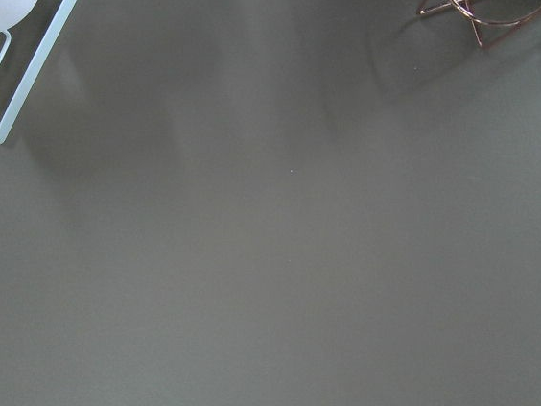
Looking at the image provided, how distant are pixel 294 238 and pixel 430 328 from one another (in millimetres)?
133

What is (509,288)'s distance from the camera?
361 mm

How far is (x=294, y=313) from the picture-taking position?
0.36 metres

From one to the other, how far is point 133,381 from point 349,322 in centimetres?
18.4

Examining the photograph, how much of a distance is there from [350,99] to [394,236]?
0.12 meters

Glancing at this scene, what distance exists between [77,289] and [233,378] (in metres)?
0.15

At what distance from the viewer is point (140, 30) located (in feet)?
1.20

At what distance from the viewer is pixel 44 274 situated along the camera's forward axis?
368 mm

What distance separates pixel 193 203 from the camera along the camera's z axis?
0.37 m

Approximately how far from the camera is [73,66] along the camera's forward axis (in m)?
0.37

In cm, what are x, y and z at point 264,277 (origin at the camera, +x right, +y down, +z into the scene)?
(-0.5, 6.1, 36.5)

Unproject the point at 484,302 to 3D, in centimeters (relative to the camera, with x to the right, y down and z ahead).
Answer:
(17.5, 8.2, 36.1)

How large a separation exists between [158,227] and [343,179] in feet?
0.51

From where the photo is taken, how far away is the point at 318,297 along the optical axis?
36.4 centimetres

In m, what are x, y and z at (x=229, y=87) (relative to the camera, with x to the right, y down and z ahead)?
(-0.033, -0.094, 0.366)

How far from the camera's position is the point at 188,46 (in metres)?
0.37

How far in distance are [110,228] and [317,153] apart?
18.0 cm

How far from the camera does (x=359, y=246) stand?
1.192 ft
